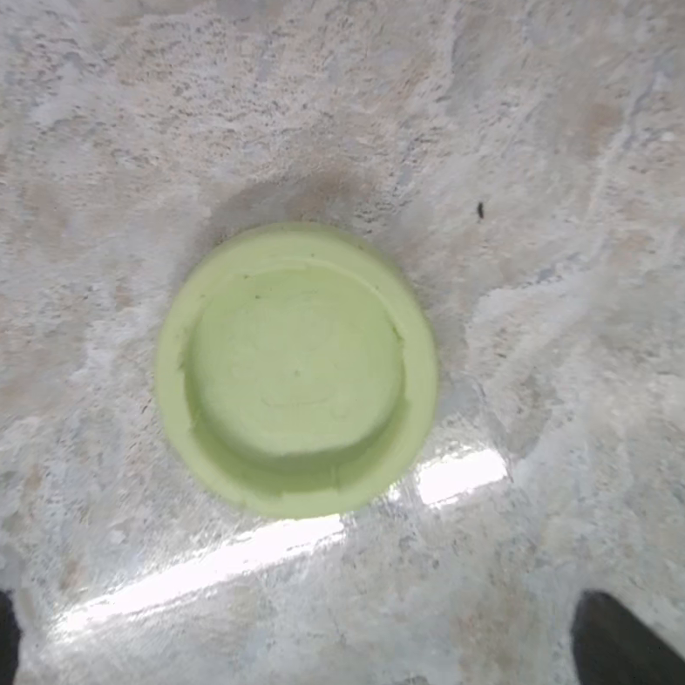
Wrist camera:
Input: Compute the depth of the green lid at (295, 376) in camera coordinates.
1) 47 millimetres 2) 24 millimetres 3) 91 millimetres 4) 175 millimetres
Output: 4
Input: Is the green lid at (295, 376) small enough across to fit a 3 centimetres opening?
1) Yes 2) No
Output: 2
